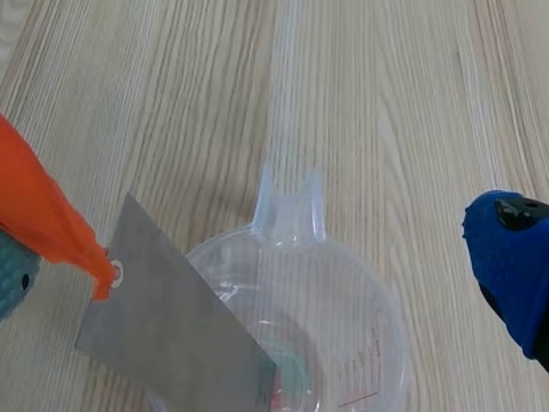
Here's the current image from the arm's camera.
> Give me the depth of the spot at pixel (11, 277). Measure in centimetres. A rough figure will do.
10
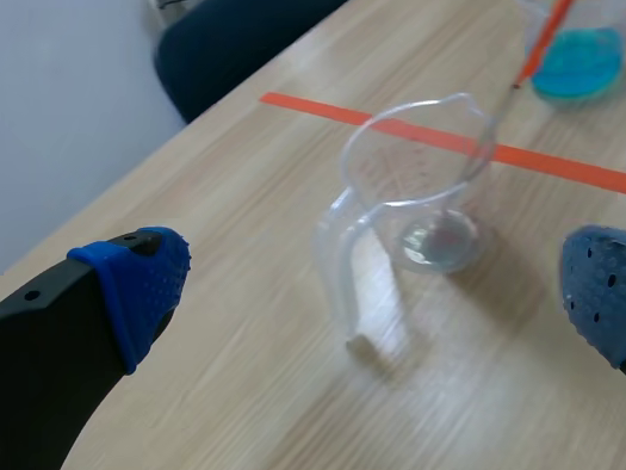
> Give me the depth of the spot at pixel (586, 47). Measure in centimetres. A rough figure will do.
35
